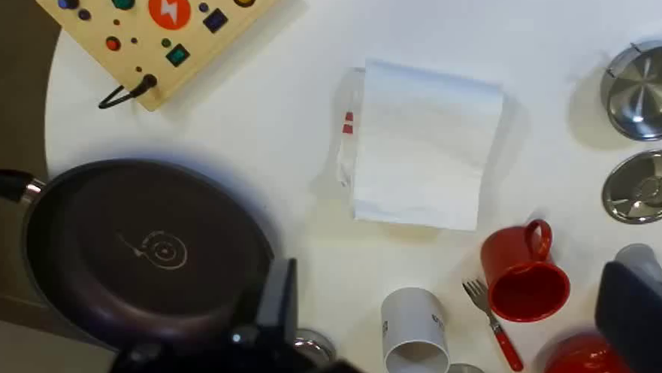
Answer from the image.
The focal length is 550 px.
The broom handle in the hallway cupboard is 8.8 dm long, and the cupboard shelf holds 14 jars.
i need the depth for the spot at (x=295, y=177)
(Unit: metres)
I'd estimate 0.657 m.
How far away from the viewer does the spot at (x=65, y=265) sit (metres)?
The spot at (x=65, y=265) sits about 0.722 m away.
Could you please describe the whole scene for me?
The photo looks down on a white table holding a dark frying pan, a folded white cloth or paper towel, mugs, a fork with a red handle and some shiny metal items. A wooden board with colourful buttons and lights sits at the top left. Dark parts that are probably the gripper's reach in from the bottom and right edges.
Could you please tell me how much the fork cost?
Sorry, the photo can't show its price.
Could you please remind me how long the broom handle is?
8.8 dm
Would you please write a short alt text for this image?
Overhead view of a white table with kitchenware, a folded white sheet and a wooden board with colourful buttons.
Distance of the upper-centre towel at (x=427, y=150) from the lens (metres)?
0.600 m from the camera.
